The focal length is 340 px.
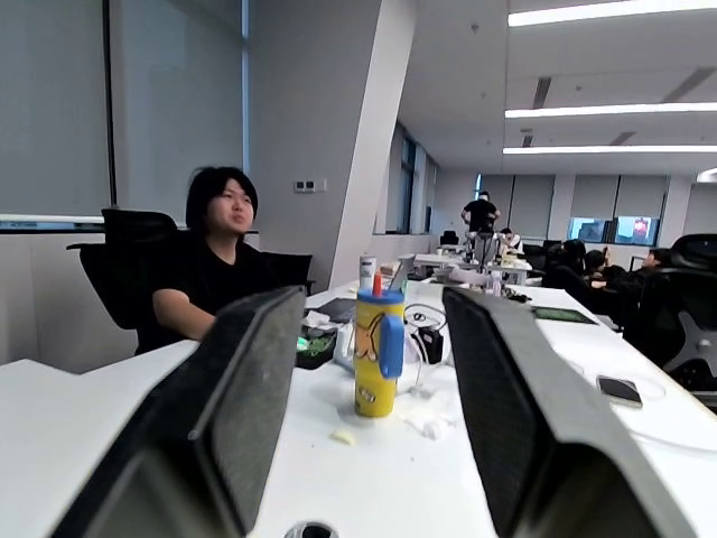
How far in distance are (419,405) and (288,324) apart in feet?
1.907

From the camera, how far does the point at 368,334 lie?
1.816ft

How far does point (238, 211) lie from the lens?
45.71 inches

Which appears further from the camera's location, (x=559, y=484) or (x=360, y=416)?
(x=360, y=416)

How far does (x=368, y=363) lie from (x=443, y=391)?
0.194 meters

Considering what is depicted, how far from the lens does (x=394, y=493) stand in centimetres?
41.2

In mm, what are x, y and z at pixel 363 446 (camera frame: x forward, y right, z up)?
(497, 2, -232)

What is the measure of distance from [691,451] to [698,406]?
21.8 cm

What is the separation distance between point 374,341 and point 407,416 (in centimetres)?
15.0

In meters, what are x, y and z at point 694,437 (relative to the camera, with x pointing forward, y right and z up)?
(0.551, 0.548, -0.248)

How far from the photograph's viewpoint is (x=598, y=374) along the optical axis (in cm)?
80.4

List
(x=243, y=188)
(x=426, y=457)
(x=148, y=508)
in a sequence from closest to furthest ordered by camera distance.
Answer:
(x=148, y=508) → (x=426, y=457) → (x=243, y=188)

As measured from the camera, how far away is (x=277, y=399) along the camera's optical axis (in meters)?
0.081

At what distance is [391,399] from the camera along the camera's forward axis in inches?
23.16

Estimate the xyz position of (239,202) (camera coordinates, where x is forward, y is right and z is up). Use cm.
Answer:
(116.7, -42.3, 29.2)

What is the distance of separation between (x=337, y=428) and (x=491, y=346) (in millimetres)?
519

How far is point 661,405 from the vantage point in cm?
66.5

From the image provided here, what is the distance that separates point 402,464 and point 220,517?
0.458 m

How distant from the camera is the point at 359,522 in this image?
36.5cm

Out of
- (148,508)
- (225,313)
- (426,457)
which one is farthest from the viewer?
(426,457)

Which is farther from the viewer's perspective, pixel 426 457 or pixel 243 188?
pixel 243 188

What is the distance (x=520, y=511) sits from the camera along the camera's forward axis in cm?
6.0

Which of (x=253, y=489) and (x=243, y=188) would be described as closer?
(x=253, y=489)
